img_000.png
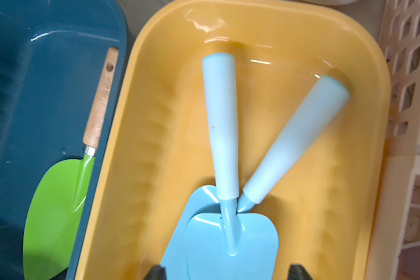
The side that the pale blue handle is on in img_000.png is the right.
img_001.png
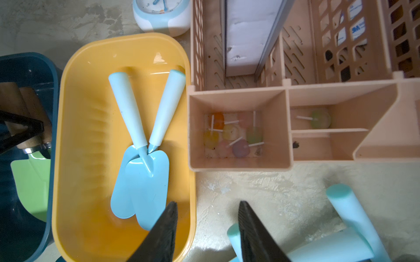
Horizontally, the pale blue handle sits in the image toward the left.
